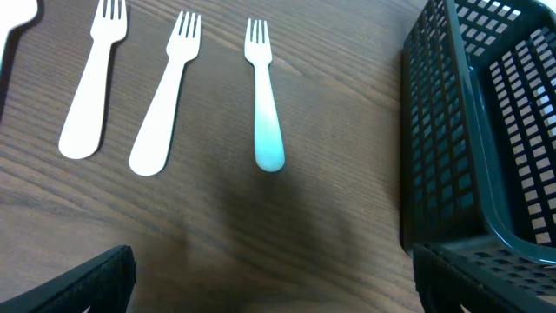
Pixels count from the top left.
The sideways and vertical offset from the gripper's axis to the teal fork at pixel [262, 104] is 1.4 cm to the left and 0.7 cm up.
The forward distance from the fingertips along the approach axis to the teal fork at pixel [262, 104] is 16.3 cm.
